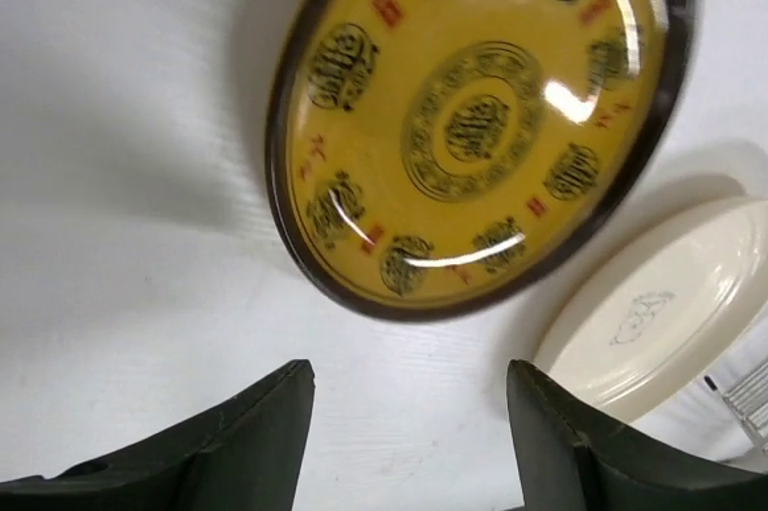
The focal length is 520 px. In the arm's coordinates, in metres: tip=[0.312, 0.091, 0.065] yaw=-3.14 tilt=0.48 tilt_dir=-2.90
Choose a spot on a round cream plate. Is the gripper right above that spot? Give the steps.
Round cream plate: pixel (644, 326)
Going straight down, the gripper lands at: (353, 284)
Gap right in the picture ~ 0.193 m
Gap up in the picture ~ -0.126 m
Picture right, in the arm's axes = (cos(yaw), sin(yaw)) = (cos(-3.14), sin(-3.14)) = (-1.000, -0.002)
Picture up, in the arm's axes = (-sin(yaw), cos(yaw)) = (0.002, -1.000)
Move = gap right * picture right + gap up * picture up = 0.193 * (-1.000, -0.002) + (-0.126) * (0.002, -1.000) = (-0.193, 0.126) m
New position = tip + move = (0.312, 0.091) + (-0.193, 0.126) = (0.119, 0.217) m
Distance to move = sqrt((-0.193)**2 + 0.126**2) = 0.230 m
Lined up (within 0.02 m)? 0.230 >= 0.02, so no
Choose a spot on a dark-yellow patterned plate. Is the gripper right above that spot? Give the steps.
Dark-yellow patterned plate: pixel (459, 134)
Going straight down, the gripper lands at: (353, 284)
Gap right in the picture ~ 0.044 m
Gap up in the picture ~ 0.040 m
Picture right, in the arm's axes = (cos(yaw), sin(yaw)) = (cos(-3.14), sin(-3.14)) = (-1.000, -0.002)
Picture up, in the arm's axes = (-sin(yaw), cos(yaw)) = (0.002, -1.000)
Move = gap right * picture right + gap up * picture up = 0.044 * (-1.000, -0.002) + 0.040 * (0.002, -1.000) = (-0.044, -0.040) m
New position = tip + move = (0.312, 0.091) + (-0.044, -0.040) = (0.268, 0.051) m
Distance to move = sqrt((-0.044)**2 + (-0.040)**2) = 0.059 m
Lined up (within 0.02 m)? 0.059 >= 0.02, so no
